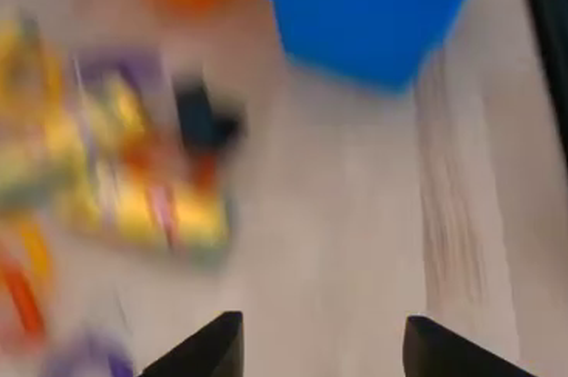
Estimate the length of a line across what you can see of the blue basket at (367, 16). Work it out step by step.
Physical size ≈ 10.7 cm
Edge pixels: (277, 27), (449, 27)
Apparent size = 449 - 277 = 172 px
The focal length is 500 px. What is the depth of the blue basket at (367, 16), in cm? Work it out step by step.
Depth = focal length * physical size / apparent size = 500 * 10.7 / 172 = 31.1 cm
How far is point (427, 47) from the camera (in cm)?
29.0
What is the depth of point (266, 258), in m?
0.277
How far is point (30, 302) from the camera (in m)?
0.250
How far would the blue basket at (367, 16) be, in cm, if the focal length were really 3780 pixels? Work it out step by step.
Depth = focal length * physical size / apparent size = 3780 * 10.7 / 172 = 235.2 cm
